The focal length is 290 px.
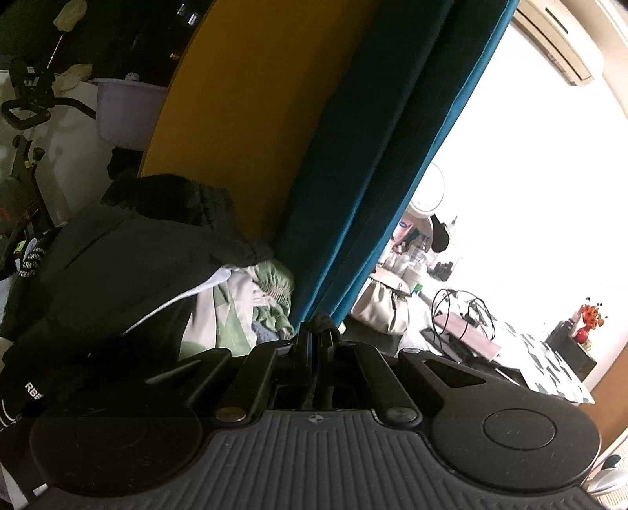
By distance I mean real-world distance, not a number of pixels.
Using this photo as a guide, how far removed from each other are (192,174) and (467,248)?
93.8 cm

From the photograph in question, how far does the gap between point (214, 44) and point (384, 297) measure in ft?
1.912

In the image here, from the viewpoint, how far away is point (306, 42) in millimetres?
322

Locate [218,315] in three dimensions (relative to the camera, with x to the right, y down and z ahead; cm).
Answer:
(-8.9, 5.2, 26.1)

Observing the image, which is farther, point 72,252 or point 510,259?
point 510,259

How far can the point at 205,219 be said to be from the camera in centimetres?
35.5

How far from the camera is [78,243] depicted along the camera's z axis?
0.725ft

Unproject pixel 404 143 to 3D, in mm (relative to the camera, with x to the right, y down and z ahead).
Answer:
(103, -132, 305)

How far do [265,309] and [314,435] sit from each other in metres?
0.329

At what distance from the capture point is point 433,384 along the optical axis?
64 mm

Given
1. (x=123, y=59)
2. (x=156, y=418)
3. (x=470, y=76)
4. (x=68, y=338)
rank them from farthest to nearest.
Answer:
(x=123, y=59), (x=470, y=76), (x=68, y=338), (x=156, y=418)

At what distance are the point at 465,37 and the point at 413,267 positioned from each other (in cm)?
69.0

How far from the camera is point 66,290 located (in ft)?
0.574

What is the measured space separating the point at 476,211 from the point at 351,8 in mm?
831

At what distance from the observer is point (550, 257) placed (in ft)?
3.395

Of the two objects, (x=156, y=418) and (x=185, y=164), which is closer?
(x=156, y=418)

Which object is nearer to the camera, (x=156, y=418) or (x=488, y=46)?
(x=156, y=418)

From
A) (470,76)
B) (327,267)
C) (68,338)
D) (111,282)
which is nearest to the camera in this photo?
(68,338)

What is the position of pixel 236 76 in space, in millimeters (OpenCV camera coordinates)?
(-109, -256, 342)

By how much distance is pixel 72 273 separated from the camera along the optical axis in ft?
0.612

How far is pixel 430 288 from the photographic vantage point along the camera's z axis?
87.4 cm

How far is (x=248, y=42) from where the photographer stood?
0.321 meters

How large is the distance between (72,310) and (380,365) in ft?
0.748
